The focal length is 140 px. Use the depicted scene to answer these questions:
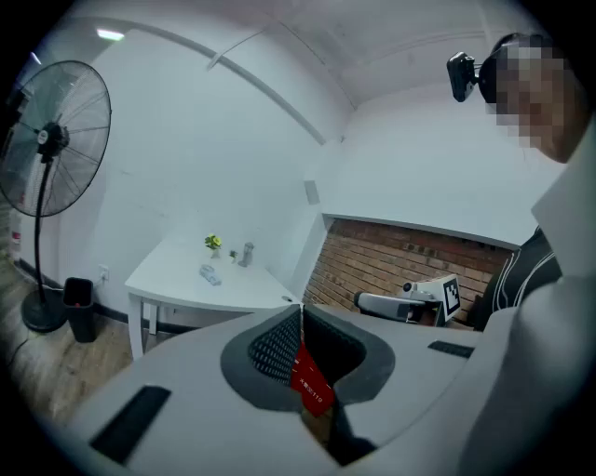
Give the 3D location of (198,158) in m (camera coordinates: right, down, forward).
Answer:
(-0.641, -0.506, 0.723)

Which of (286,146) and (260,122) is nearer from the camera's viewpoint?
(260,122)

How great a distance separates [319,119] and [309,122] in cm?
16.0

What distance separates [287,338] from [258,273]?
0.95 meters

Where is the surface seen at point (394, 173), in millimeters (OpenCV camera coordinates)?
(706, -471, 870)

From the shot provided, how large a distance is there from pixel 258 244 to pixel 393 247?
99.4 centimetres

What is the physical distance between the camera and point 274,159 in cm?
103.3

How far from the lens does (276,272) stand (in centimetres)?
124.3

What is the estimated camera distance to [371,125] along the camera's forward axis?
45.43 inches

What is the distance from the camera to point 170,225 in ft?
2.32

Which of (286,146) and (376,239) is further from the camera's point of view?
(286,146)

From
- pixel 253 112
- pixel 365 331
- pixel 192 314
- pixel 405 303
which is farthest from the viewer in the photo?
pixel 253 112

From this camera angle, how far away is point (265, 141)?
95.9cm

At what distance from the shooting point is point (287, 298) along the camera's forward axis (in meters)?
0.75

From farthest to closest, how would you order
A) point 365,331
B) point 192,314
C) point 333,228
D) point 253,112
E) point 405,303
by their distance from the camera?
1. point 333,228
2. point 253,112
3. point 192,314
4. point 405,303
5. point 365,331

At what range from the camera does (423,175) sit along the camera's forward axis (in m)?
0.71

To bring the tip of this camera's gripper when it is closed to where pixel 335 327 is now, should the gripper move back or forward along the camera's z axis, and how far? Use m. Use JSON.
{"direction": "back", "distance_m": 0.038}

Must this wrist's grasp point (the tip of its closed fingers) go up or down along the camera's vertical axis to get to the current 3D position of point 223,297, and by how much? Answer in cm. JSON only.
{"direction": "down", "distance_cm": 19.1}

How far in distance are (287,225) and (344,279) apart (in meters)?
0.65

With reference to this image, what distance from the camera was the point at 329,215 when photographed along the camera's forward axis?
1.22 metres

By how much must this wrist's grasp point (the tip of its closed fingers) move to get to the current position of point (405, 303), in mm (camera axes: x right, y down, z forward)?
(130, 33, 36)

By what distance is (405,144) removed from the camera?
845mm

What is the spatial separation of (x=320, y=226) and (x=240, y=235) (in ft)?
2.26

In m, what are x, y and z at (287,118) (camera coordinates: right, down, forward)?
(-0.099, -1.035, 1.009)

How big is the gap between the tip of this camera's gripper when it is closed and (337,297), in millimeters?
1035

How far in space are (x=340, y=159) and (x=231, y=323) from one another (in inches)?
59.78

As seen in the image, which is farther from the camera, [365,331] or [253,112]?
[253,112]
